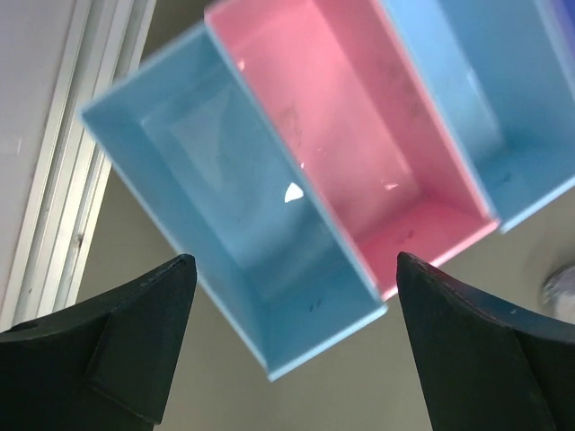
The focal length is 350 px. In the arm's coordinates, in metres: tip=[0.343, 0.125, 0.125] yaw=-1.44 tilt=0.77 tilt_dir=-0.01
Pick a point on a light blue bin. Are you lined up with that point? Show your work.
Light blue bin: at (225, 206)
Spot straight below the gripper: (277, 227)
Offset right in the picture ≈ -0.035 m
Offset up in the picture ≈ 0.015 m
Picture right, in the arm's axes = (cos(yaw), sin(yaw)) = (cos(-1.44), sin(-1.44)) = (0.130, -0.991)
Picture up, in the arm's axes = (-sin(yaw), cos(yaw)) = (0.991, 0.130)
Move = offset right × picture right + offset up × picture up = -0.035 × (0.130, -0.991) + 0.015 × (0.991, 0.130) = (0.010, 0.037) m
Target = tip + move = (0.343, 0.125) + (0.010, 0.037) = (0.353, 0.162) m
Distance to move = √(0.010² + 0.037²) = 0.038 m
Lined up (within 0.02 m)? 0.038 ≥ 0.02, so no
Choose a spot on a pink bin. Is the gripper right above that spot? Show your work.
Pink bin: at (359, 153)
Spot straight below the gripper: (277, 227)
Offset right in the picture ≈ 0.057 m
Offset up in the picture ≈ 0.052 m
Picture right, in the arm's axes = (cos(yaw), sin(yaw)) = (cos(-1.44), sin(-1.44)) = (0.130, -0.991)
Picture up, in the arm's axes = (-sin(yaw), cos(yaw)) = (0.991, 0.130)
Move = offset right × picture right + offset up × picture up = 0.057 × (0.130, -0.991) + 0.052 × (0.991, 0.130) = (0.059, -0.050) m
Target = tip + move = (0.343, 0.125) + (0.059, -0.050) = (0.402, 0.075) m
Distance to move = √(0.059² + (-0.050)²) = 0.077 m
Lined up (within 0.02 m)? 0.077 ≥ 0.02, so no
